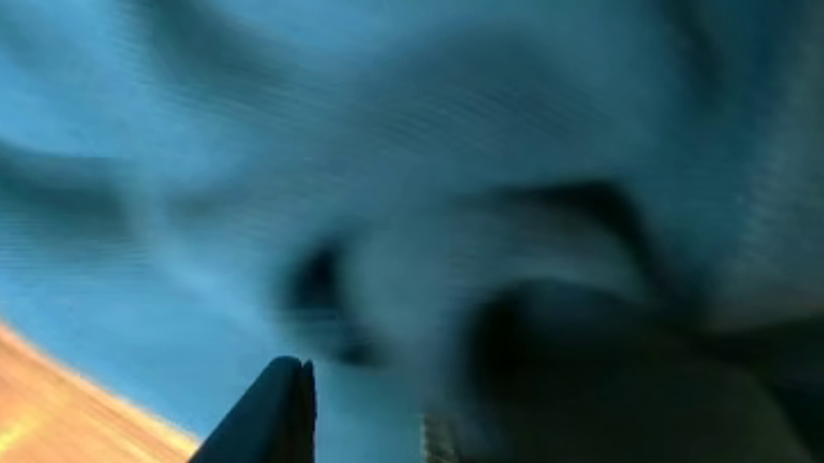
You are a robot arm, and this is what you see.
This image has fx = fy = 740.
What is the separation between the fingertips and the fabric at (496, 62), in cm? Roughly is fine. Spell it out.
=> Six centimetres
